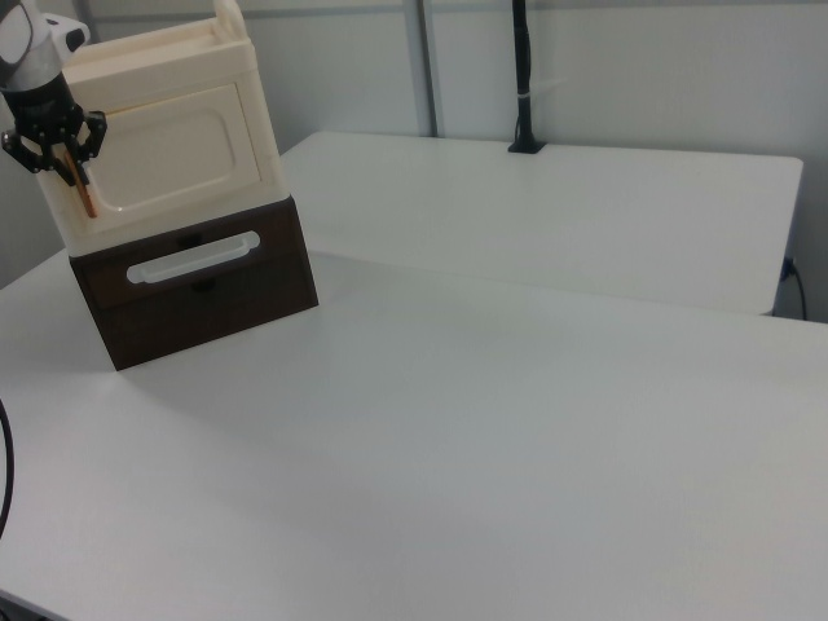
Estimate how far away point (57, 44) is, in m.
0.94
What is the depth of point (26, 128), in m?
1.00
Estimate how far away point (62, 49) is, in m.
0.95
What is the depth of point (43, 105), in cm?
95.7
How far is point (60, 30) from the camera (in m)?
0.94
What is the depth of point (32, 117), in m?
0.96
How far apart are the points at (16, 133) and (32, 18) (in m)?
0.17
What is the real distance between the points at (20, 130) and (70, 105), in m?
0.07
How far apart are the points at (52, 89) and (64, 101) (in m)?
0.03
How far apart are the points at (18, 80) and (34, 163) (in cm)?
15.0
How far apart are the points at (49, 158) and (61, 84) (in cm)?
11.7
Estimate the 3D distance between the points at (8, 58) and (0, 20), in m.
0.04
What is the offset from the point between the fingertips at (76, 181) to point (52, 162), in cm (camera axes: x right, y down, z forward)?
-1.1, -1.7, -5.2
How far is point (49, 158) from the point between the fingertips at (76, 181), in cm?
6.2
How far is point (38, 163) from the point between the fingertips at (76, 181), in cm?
6.5
